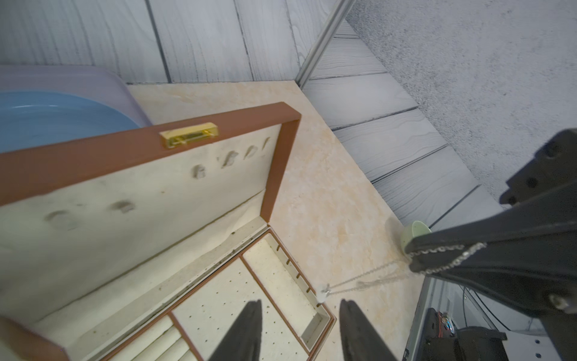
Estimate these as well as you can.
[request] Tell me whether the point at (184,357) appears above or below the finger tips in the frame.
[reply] below
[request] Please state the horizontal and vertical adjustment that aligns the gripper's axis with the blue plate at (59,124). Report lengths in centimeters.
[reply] left by 31 centimeters, up by 4 centimeters
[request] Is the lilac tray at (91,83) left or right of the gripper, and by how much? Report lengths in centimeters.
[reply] left by 32 centimeters
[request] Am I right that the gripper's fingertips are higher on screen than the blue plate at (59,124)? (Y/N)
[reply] N
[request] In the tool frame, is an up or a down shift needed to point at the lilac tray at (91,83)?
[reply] up
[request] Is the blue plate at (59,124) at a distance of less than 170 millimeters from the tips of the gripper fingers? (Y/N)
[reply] N
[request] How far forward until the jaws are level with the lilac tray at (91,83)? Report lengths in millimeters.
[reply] 293 millimeters
